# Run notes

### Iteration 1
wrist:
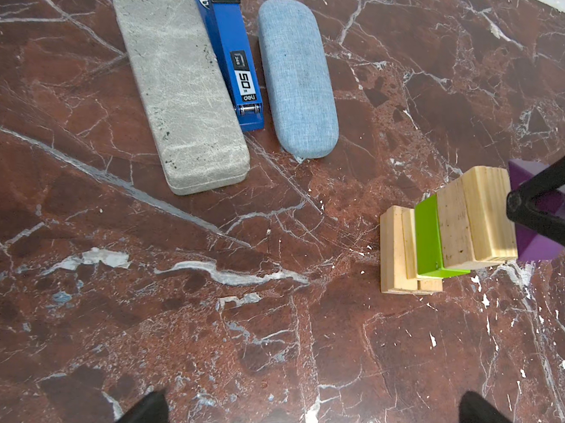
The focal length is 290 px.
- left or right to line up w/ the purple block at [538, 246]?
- Right.
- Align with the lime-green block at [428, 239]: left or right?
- Right.

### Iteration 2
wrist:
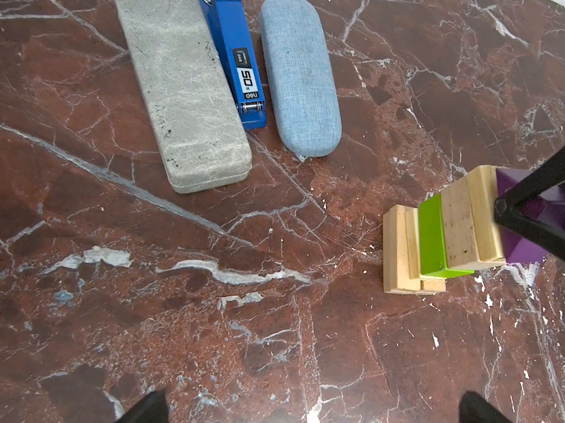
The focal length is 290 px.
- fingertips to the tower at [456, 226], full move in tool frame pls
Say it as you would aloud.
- Eleven centimetres to the right / zero centimetres up / thirteen centimetres forward.
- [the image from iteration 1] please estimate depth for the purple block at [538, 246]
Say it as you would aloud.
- Seventeen centimetres.
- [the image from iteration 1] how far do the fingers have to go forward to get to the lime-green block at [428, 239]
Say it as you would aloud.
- Sixteen centimetres.
